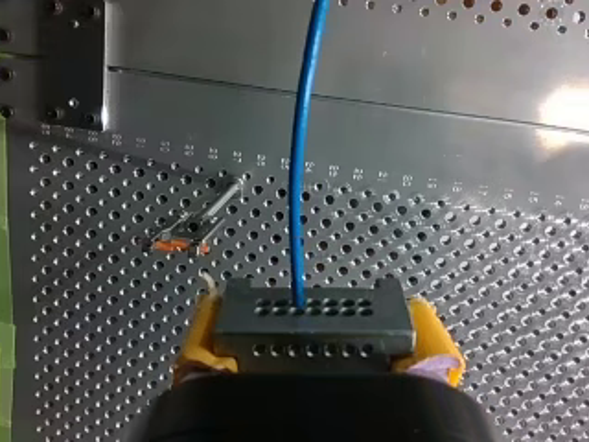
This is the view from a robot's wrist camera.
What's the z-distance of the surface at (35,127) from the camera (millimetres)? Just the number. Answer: 464
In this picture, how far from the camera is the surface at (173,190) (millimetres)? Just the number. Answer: 471
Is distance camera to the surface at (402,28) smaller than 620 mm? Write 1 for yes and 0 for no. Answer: 1
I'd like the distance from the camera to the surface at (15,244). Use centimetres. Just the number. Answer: 49.6
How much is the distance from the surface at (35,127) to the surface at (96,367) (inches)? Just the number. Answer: 8.8
